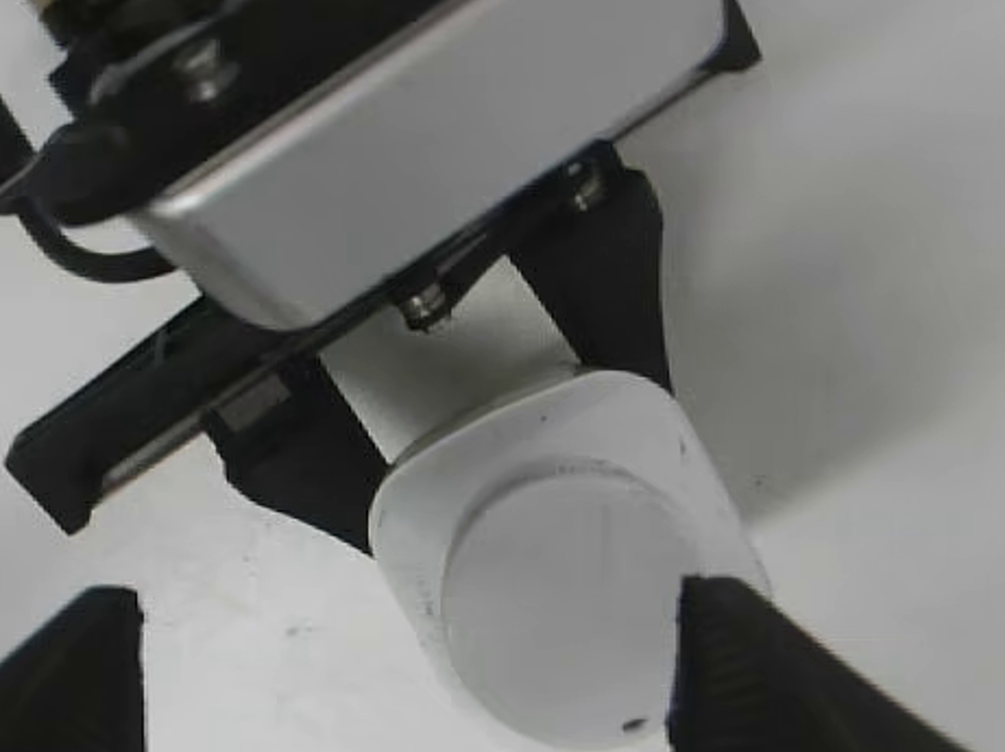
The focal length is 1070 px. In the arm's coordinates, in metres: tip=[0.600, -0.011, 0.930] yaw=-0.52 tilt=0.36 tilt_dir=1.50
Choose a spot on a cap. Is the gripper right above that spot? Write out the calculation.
Cap: pixel (572, 572)
Spot straight below the gripper: (435, 605)
Error right in the picture: about 0.019 m
Error up in the picture: about 0.005 m
Picture right, in the arm's axes = (cos(yaw), sin(yaw)) = (cos(-0.52), sin(-0.52)) = (0.868, -0.497)
Picture up, in the arm's axes = (-sin(yaw), cos(yaw)) = (0.497, 0.868)
Move = error right * picture right + error up * picture up = 0.019 * (0.868, -0.497) + 0.005 * (0.497, 0.868) = (0.019, -0.005) m
New position = tip + move = (0.600, -0.011) + (0.019, -0.005) = (0.619, -0.016) m
Length of the move = sqrt(0.019^2 + (-0.005)^2) = 0.01965 m
Lined up (within 0.02 m)? 0.01965 < 0.02, so yes
